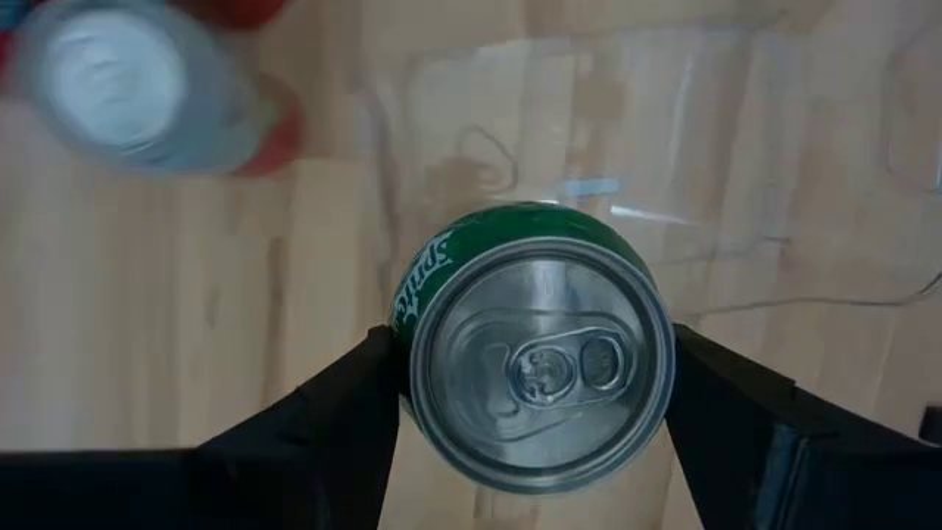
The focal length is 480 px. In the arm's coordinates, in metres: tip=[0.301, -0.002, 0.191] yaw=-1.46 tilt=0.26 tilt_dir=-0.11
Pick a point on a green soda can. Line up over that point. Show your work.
Green soda can: at (540, 370)
Where the gripper would land: (518, 352)
Gap right in the image: about 0.002 m
Gap up in the image: about 0.001 m
Image right, in the arm's axes = (cos(yaw), sin(yaw)) = (cos(-1.46), sin(-1.46)) = (0.111, -0.994)
Image up, in the arm's axes = (-sin(yaw), cos(yaw)) = (0.994, 0.111)
Move = gap right * image right + gap up * image up = 0.002 * (0.111, -0.994) + 0.001 * (0.994, 0.111) = (0.001, -0.002) m
New position = tip + move = (0.301, -0.002) + (0.001, -0.002) = (0.302, -0.004) m
Length of the move = sqrt(0.001^2 + (-0.002)^2) = 0.002 m
Lined up before the move (within 0.02 m)? 0.002 < 0.02, so yes
